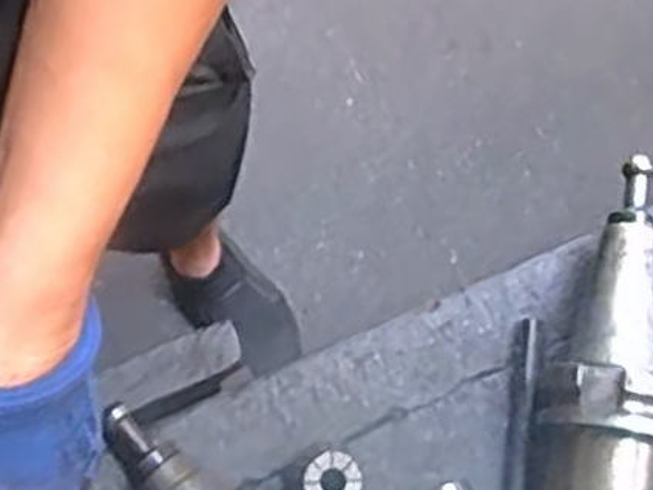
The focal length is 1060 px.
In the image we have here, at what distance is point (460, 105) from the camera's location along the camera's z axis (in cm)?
135.1

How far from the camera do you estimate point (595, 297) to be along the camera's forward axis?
45.8cm

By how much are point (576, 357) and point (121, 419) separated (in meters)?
0.195

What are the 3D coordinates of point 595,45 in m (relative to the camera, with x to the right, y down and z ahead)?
(0.348, -0.258, 1.371)

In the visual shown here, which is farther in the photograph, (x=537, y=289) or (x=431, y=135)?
(x=431, y=135)

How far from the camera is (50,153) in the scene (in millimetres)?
343

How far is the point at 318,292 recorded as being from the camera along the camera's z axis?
4.167 feet

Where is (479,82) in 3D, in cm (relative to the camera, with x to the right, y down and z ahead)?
(19.6, -20.8, 135.9)

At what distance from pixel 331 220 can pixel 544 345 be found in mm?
836

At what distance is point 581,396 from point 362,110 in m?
0.946

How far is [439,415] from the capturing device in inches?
18.71

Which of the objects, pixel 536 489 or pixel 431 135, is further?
pixel 431 135

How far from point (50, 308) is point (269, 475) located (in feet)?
0.491

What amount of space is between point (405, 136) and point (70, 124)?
1021 millimetres

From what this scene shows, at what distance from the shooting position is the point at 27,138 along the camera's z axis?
1.139 feet

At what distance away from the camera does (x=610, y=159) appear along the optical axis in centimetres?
131.8

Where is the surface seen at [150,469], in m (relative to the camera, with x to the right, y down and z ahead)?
(-0.073, 0.092, 0.435)

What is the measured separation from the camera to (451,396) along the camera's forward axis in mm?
477

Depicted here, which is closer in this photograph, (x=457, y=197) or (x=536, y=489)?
(x=536, y=489)

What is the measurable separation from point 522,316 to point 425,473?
3.31 inches

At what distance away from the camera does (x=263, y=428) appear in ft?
1.531
